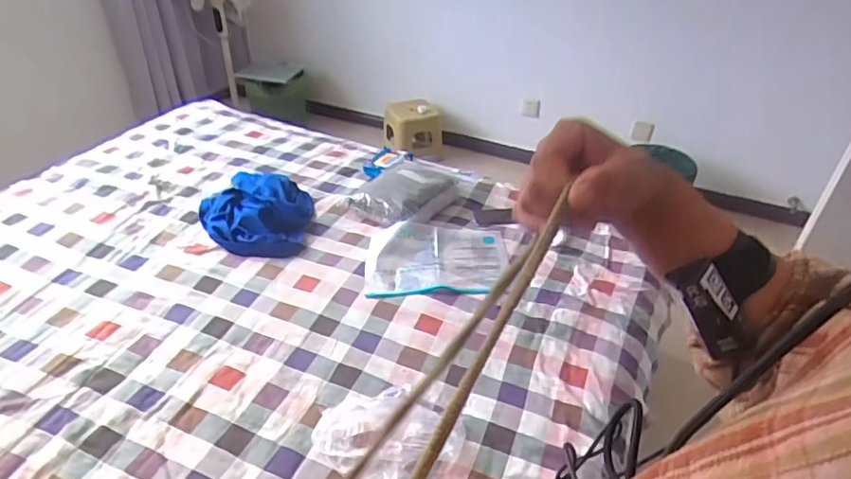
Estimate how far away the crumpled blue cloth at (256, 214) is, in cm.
140.6
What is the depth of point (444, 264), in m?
1.321
